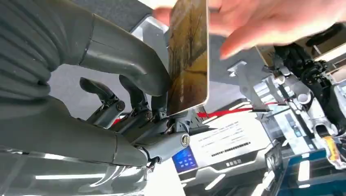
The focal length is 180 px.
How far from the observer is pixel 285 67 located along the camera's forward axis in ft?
4.961

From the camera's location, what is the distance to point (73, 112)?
2.570 meters

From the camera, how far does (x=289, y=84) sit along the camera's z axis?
4.783ft

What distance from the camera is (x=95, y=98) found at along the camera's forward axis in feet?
8.035

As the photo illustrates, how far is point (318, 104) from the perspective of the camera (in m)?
1.347

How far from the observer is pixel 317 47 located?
2.003m

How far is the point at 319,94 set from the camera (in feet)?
4.645

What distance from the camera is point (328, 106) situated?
1387mm

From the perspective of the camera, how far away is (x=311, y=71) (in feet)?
4.963
